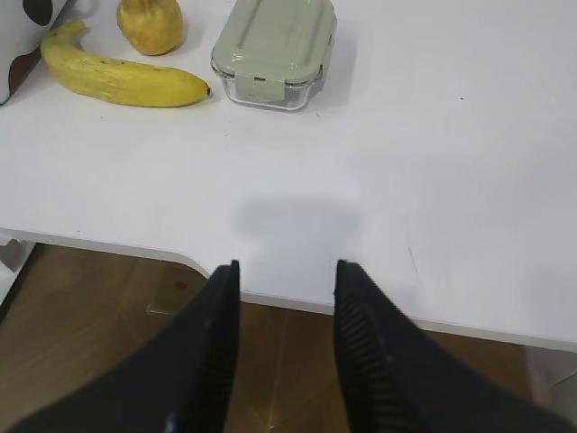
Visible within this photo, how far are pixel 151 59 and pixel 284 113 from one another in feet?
0.534

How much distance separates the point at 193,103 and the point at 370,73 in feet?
0.631

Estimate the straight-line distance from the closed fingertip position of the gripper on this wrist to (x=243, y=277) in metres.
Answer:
0.219

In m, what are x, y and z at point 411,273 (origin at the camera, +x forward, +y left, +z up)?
(0.342, -0.093, -0.057)

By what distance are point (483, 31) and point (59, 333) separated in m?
1.059

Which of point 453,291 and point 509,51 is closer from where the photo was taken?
point 453,291

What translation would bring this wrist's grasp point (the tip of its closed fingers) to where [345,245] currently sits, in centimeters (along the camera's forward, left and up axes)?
(23.3, -4.5, -1.1)

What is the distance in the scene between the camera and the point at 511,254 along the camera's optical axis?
35.5cm

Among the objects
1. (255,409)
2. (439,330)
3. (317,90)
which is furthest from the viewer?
(255,409)

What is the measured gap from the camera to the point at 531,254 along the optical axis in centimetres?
35.6

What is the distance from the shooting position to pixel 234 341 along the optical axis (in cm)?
10.8

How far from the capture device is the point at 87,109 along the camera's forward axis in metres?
0.433

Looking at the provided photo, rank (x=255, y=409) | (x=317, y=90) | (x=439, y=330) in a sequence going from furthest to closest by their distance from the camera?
(x=255, y=409)
(x=317, y=90)
(x=439, y=330)

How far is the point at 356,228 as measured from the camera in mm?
364

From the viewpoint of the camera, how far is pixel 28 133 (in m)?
0.412

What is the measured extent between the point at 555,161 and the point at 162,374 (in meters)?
0.440

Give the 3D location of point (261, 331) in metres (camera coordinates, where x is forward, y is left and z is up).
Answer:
(1.064, 0.071, -0.315)

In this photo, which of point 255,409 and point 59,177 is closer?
point 59,177

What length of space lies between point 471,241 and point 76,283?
1034mm

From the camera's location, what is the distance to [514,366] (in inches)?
39.44

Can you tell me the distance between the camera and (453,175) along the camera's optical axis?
0.401 meters

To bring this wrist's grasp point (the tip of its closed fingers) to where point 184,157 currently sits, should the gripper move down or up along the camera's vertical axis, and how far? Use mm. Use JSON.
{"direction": "up", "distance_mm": 64}

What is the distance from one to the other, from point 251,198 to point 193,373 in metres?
0.310

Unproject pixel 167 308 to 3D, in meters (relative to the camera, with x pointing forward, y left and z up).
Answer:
(1.083, 0.301, -0.265)

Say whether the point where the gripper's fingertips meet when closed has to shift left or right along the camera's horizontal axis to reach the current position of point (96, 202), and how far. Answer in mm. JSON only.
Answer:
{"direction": "left", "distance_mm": 161}

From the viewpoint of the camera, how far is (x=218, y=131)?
0.424 meters

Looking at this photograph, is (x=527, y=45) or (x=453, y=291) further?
(x=527, y=45)
